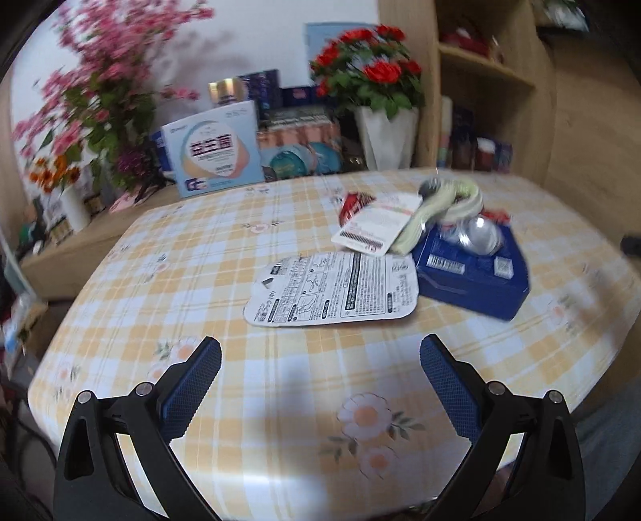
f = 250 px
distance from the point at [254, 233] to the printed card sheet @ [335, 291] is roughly 19.5 cm
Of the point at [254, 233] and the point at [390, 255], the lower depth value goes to the point at [390, 255].
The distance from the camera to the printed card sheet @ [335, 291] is 23.3 cm.
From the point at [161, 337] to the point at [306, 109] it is 69.4 cm.
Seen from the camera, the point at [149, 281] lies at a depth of 30.0 cm.
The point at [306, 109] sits 63.0 cm from the camera.
